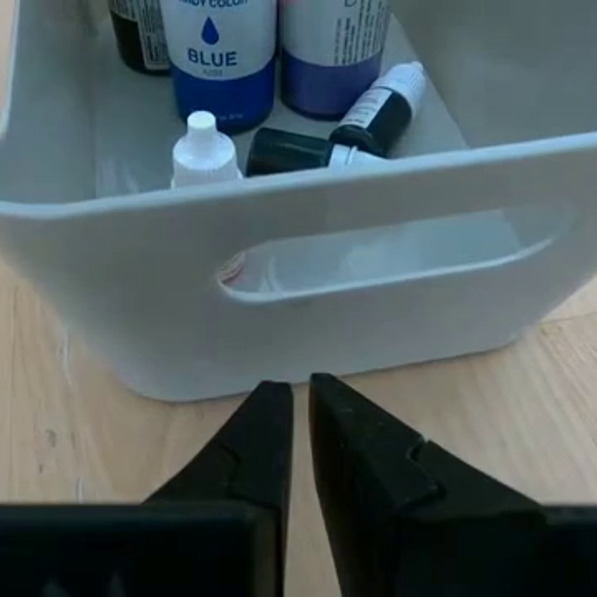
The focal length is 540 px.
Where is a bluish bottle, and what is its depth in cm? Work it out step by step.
Pixel: (221, 33)
Endpoints: (171, 66), (274, 66)
Apparent size = 274 - 171 = 103 px
Actual size ≈ 3.2 cm
Depth = focal length · actual size / apparent size = 540 · 3.2 / 103 = 16.8 cm
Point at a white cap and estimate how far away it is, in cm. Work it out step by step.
Pixel: (402, 80)
Endpoints: (390, 69), (424, 93)
Apparent size = √((424 - 390)² + (93 - 69)²) = 42 px
Actual size ≈ 1.4 cm
Depth = focal length · actual size / apparent size = 540 · 1.4 / 42 = 18.0 cm
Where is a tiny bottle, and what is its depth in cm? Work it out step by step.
Pixel: (372, 126)
Endpoints: (364, 93), (407, 127)
Apparent size = √((407 - 364)² + (127 - 93)²) = 55 px
Actual size ≈ 1.7 cm
Depth = focal length · actual size / apparent size = 540 · 1.7 / 55 = 16.7 cm
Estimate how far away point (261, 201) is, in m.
0.069
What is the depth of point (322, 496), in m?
0.095
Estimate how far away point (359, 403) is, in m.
0.091
